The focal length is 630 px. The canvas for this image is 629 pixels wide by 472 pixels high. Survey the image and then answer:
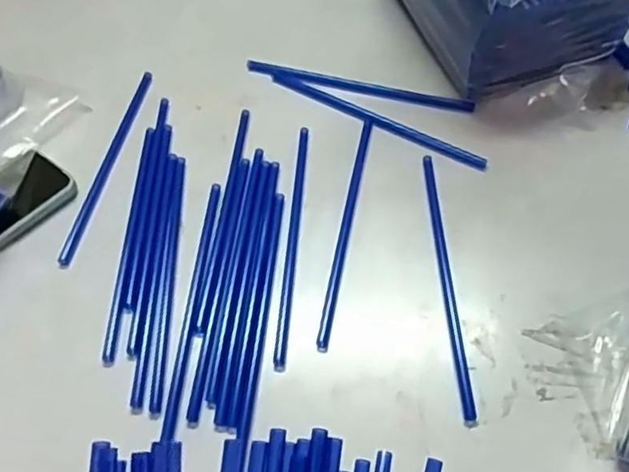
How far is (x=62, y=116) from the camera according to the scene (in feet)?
2.095

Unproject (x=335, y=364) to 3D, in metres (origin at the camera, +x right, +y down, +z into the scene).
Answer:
(0.015, 0.094, 0.458)

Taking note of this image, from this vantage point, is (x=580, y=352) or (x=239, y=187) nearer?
(x=580, y=352)

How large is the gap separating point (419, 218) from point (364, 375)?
150 millimetres

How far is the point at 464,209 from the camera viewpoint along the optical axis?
536 millimetres

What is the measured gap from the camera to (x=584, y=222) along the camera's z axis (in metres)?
0.526

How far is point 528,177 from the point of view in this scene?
55.8 cm

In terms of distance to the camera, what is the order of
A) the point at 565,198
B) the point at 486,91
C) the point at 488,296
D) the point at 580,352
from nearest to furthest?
the point at 580,352 → the point at 488,296 → the point at 565,198 → the point at 486,91

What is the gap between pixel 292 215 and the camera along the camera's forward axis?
54.3 cm

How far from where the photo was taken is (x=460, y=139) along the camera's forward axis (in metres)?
0.585

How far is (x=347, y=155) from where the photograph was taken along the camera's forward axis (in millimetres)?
583

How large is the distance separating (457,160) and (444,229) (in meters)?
0.080

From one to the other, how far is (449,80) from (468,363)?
1.061 ft

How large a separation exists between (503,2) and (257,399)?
38.8 centimetres

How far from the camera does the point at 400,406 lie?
17.03 inches

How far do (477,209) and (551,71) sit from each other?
0.192 m

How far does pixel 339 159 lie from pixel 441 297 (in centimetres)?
17.2

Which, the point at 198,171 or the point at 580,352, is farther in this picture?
the point at 198,171

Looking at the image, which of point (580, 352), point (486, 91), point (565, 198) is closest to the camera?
point (580, 352)

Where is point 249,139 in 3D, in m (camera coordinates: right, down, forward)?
(-0.062, -0.093, 0.609)

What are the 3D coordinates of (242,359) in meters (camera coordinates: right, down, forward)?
(-0.052, 0.090, 0.459)

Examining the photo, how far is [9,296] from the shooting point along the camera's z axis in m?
0.526
